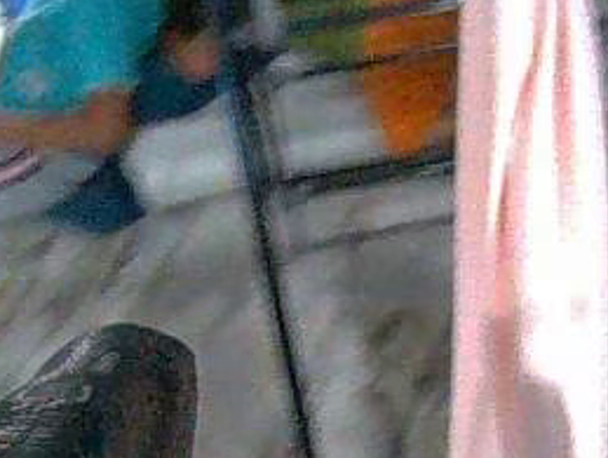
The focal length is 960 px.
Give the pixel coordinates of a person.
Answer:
(5, 57)

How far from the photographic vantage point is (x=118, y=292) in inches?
53.51

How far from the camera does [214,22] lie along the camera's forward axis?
0.682 meters

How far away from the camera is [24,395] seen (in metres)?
0.081

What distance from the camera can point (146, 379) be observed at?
8.1 cm

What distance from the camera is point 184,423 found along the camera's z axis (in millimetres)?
101

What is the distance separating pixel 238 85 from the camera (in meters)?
0.702

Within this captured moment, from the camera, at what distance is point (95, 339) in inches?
3.82

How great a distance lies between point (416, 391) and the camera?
1.124 metres
